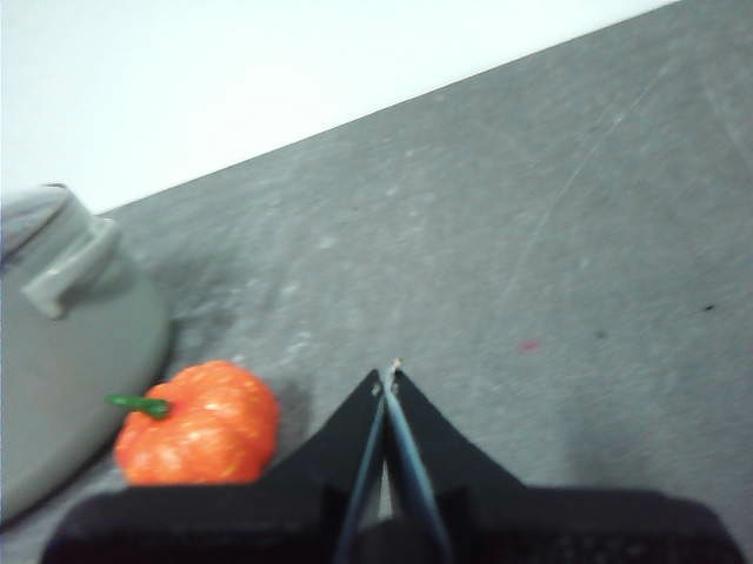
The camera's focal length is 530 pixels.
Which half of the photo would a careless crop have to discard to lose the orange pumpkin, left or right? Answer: Left
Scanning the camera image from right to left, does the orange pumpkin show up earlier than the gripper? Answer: No
